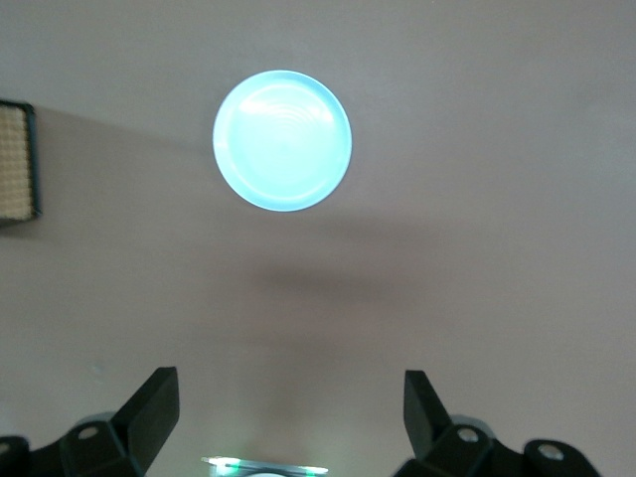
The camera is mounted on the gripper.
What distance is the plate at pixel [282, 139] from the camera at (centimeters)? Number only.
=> 52.9
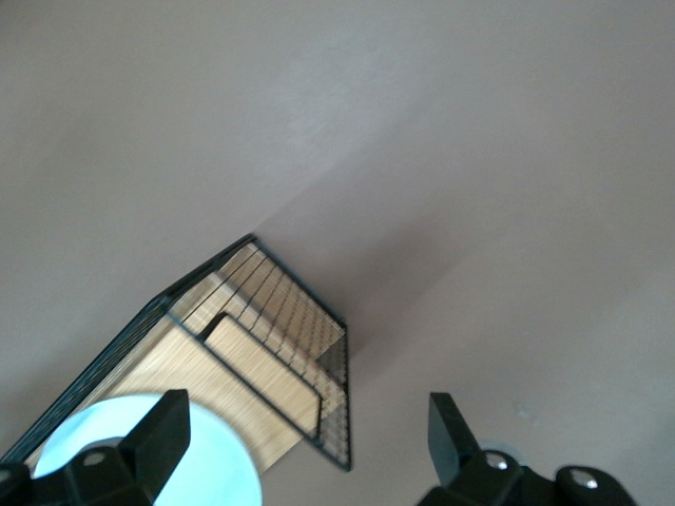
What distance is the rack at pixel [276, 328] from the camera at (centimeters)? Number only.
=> 32.7
